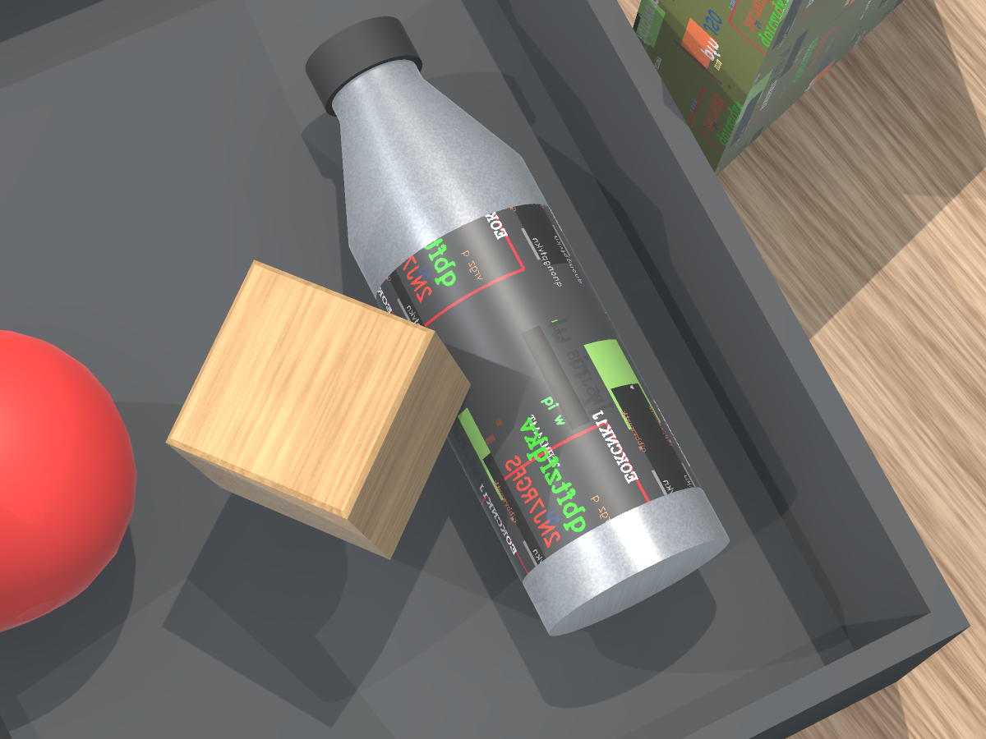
Question: Estimate the distance that separates the bottle seen at (514, 337) and the cube seen at (321, 408). (Unit: m) Digits only.
Answer: 0.066

Question: What distance is there between pixel (900, 334) and pixel (162, 497), in m? Digits only.
Answer: 0.214

Question: What distance separates pixel (215, 320) from the camera, in m? Digits only.
Answer: 0.662

Question: depth of the cube seen at (321, 408)
(Unit: m) Digits only.
Answer: 0.567

